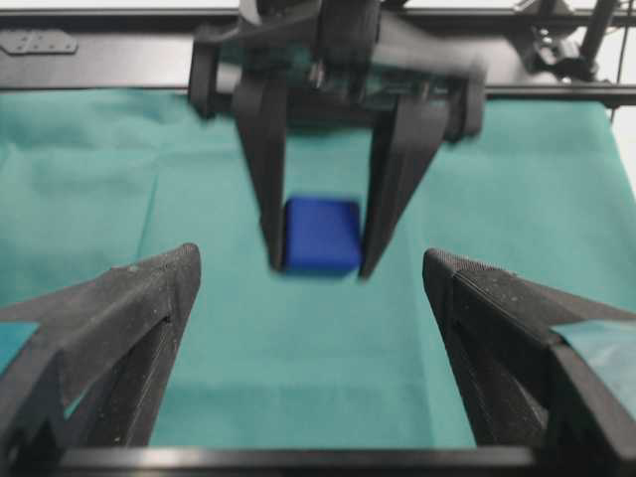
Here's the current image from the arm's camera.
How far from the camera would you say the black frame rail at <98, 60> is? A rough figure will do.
Approximately 75 cm.
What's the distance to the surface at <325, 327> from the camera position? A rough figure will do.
Maybe 50 cm.
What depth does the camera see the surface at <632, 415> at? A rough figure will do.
The camera is 8 cm from the surface at <632, 415>.
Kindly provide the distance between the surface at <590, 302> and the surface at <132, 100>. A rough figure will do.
~63 cm
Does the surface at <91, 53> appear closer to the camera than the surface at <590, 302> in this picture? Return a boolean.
false
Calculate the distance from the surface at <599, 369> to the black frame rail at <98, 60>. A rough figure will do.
Estimated: 75 cm.
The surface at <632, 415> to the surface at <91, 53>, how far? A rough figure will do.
I get 78 cm.
